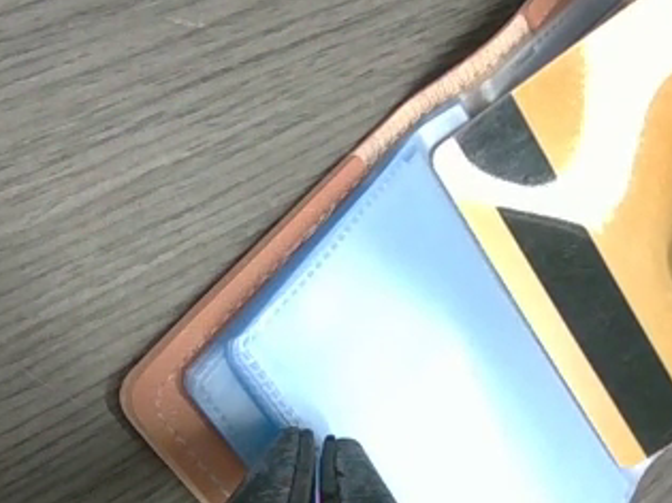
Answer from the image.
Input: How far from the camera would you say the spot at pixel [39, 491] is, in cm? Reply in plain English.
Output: The estimated depth of the spot at pixel [39, 491] from the camera is 13.0 cm.
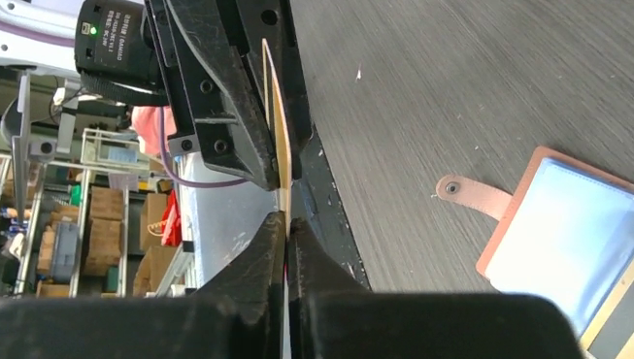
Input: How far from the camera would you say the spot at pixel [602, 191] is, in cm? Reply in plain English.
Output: The estimated depth of the spot at pixel [602, 191] from the camera is 25.4 cm.
